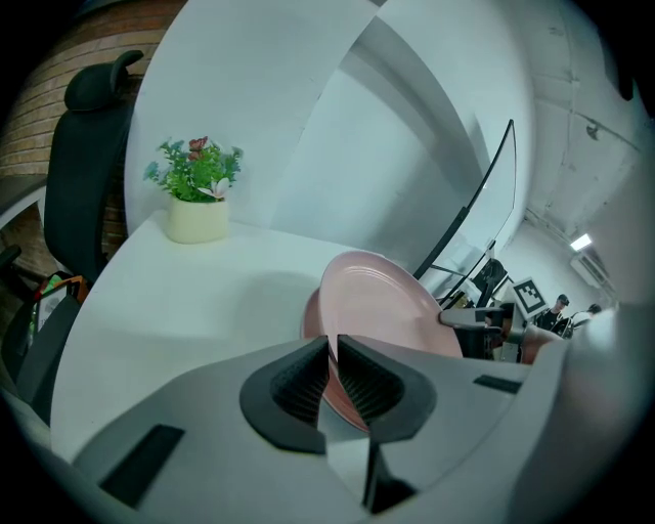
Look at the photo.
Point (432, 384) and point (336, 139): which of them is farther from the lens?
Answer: point (336, 139)
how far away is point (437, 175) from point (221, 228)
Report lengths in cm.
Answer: 108.8 cm
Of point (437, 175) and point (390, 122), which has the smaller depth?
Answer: point (390, 122)
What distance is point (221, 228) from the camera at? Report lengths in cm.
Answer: 27.4 cm
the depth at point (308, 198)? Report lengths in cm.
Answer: 59.1 cm
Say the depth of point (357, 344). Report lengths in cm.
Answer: 8.9 cm
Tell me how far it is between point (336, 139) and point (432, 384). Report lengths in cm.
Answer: 66.0 cm
